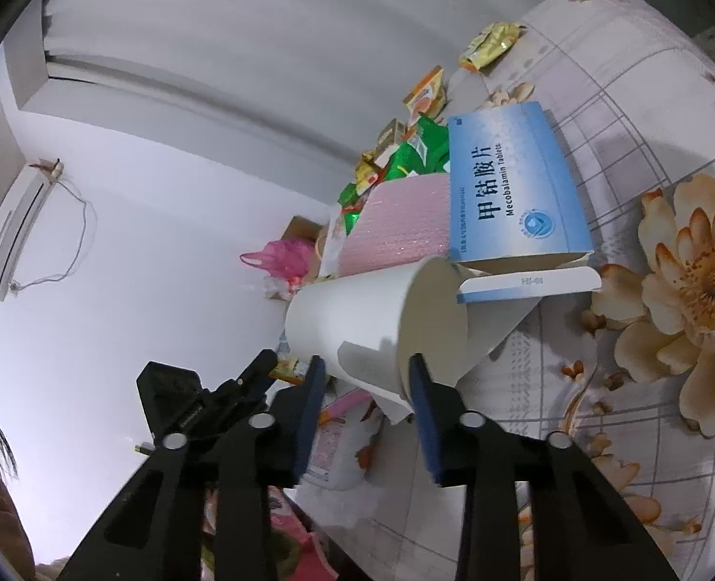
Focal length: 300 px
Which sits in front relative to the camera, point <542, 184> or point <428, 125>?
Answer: Pretty sure it's point <542, 184>.
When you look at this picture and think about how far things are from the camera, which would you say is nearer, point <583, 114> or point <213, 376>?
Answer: Point <583, 114> is in front.
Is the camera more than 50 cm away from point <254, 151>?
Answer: yes
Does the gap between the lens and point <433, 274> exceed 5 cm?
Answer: yes
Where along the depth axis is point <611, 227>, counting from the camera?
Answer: Its depth is about 11.0 cm.
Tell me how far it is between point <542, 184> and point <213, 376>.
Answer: Around 161.5 cm, point to point.
